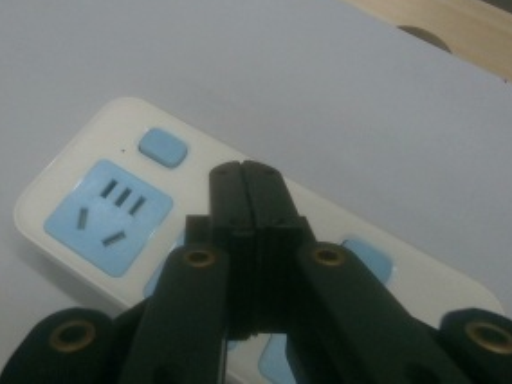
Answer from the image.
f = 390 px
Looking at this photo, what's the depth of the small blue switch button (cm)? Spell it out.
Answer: Fifteen centimetres.
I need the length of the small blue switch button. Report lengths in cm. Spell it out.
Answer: Two centimetres.
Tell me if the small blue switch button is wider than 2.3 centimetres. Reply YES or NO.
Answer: NO.
